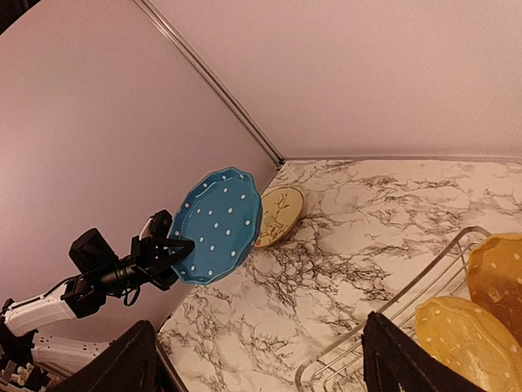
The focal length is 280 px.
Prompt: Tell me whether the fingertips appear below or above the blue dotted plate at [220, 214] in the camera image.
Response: Below.

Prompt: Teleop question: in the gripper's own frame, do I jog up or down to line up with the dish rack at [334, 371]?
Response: Down.

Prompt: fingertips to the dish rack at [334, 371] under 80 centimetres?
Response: Yes.

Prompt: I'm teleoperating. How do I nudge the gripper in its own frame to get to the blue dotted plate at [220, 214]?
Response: Left: 5.2 centimetres, down: 13.3 centimetres, forward: 31.8 centimetres.

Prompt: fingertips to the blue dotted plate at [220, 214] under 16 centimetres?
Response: No.

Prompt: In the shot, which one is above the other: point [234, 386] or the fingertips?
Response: The fingertips.

